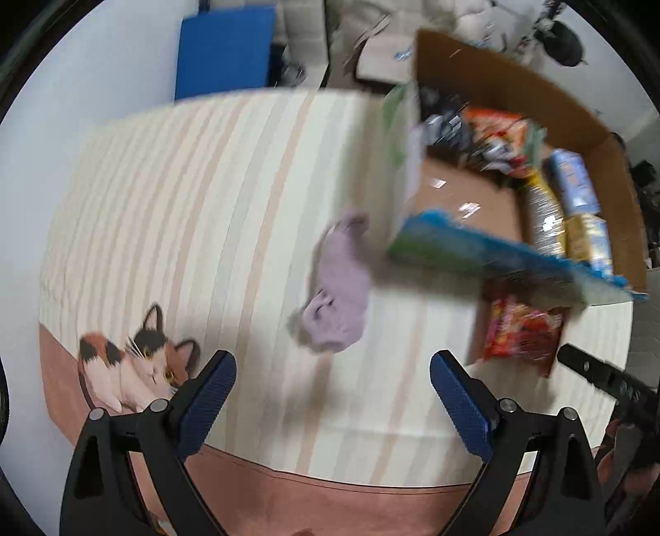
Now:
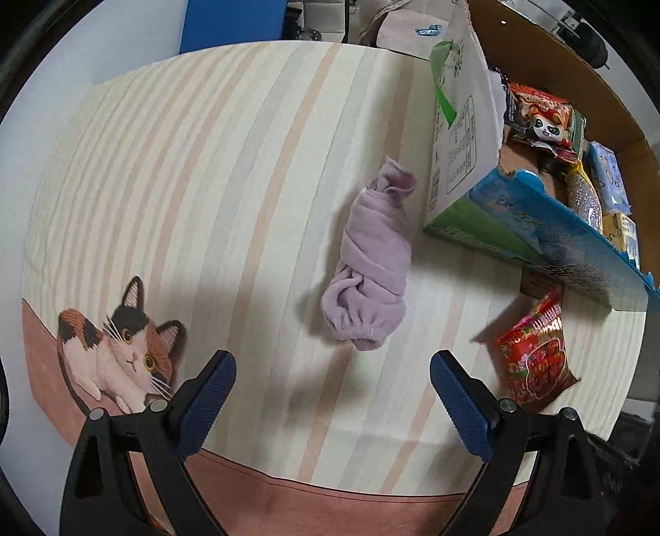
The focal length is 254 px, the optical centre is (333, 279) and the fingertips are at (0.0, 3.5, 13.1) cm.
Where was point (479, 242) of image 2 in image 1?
[432, 262]
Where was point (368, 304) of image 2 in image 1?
[337, 318]
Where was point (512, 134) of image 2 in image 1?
[468, 159]
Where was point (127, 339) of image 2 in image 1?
[148, 356]
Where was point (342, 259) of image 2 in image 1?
[318, 284]
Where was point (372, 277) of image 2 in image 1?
[340, 297]
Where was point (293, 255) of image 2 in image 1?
[283, 282]
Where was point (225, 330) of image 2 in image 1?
[232, 344]
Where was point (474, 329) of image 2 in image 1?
[439, 334]
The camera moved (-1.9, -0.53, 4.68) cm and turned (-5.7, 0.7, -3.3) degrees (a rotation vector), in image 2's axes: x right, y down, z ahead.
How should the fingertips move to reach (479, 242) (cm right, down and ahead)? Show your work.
Match in image 1: (432, 262)
Lens distortion: too large to triangulate
Estimated depth ≈ 16.0 cm
Right of the camera ≈ 10.6 cm
Down from the camera ≈ -2.7 cm
Offset = (right, down, depth) - fingertips = (10.6, -2.7, 16.0) - (0.0, 3.5, 13.1) = (10.6, -6.2, 2.9) cm
Between the fingers? no
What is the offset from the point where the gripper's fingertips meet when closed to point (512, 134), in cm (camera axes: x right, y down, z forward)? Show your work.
Match in image 1: (468, 159)
Lens distortion: too large to triangulate
Estimated depth ≈ 17.5 cm
Right of the camera ≈ 18.0 cm
Down from the camera ≈ -14.6 cm
Offset = (right, down, depth) - fingertips = (18.0, -14.6, 17.5) - (0.0, 3.5, 13.1) = (18.0, -18.1, 4.4) cm
Between the fingers? no
